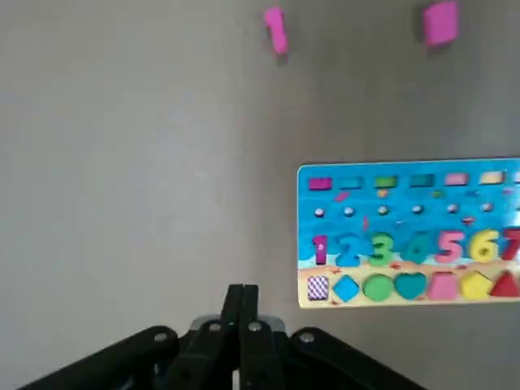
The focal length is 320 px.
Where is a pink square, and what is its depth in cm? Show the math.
Location: (441, 15)
Endpoints: (424, 23), (457, 23)
Size in pixels = 457 − 424 = 33 px
Actual size ≈ 2.9 cm
Distance from the camera = focal length × actual size ÷ size in pixels = 320 × 2.9 ÷ 33 = 28.1 cm
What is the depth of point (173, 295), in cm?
38.9
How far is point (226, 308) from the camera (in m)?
0.124
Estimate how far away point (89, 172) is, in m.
0.344
